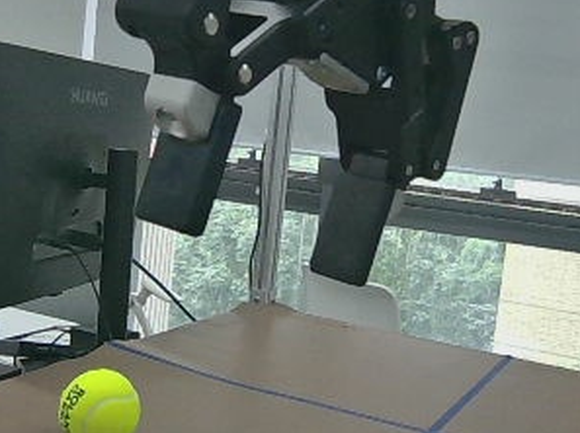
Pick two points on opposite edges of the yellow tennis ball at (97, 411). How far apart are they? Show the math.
Real size ≈ 6.8 cm
Opposite edges: (59, 411), (141, 411)
Size in pixels = 141 - 59 = 82 px
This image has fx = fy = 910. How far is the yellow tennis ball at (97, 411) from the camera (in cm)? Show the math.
Depth = focal length × real size / size in pixels = 910 × 6.8 / 82 = 75.5 cm
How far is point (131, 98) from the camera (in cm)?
135.3
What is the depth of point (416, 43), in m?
0.299
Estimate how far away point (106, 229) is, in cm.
121.7
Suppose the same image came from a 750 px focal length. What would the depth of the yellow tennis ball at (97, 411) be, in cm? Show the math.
Depth = focal length × real size / size in pixels = 750 × 6.8 / 82 = 62.2 cm
